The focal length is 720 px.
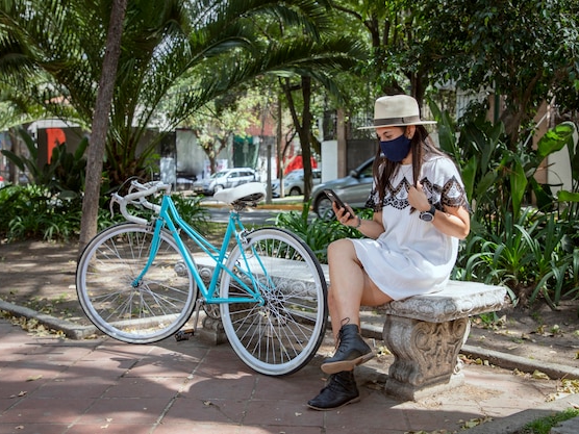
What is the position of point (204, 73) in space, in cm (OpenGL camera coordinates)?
(-208, 351, -1745)

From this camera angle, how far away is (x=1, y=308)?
6.16 m

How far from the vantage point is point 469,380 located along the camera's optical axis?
4256 mm

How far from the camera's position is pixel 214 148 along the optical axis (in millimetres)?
40717

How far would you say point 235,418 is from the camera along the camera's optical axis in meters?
3.58

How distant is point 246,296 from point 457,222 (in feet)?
4.79

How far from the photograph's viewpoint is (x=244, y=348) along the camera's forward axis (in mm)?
4387

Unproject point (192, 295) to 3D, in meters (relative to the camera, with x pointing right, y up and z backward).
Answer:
(-0.65, -0.53, -4.80)

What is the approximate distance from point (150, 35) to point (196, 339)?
6.76m

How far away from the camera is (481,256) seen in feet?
19.8

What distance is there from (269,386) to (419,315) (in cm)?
100

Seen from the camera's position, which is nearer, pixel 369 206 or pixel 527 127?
pixel 369 206

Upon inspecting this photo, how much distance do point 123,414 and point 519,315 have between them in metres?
3.41

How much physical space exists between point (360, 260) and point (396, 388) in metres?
0.72

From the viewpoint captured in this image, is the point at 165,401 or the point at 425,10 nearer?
the point at 165,401

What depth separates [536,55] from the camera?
686 cm

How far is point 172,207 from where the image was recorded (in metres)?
4.96

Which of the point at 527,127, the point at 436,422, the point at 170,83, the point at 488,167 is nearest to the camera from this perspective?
the point at 436,422

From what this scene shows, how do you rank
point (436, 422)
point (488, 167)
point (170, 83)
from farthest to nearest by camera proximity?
point (170, 83)
point (488, 167)
point (436, 422)

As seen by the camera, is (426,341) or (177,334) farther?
(177,334)

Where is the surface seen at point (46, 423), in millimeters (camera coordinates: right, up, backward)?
(-1199, -1017, -3509)

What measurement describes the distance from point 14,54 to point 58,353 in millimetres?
6599

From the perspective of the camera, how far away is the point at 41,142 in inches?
996
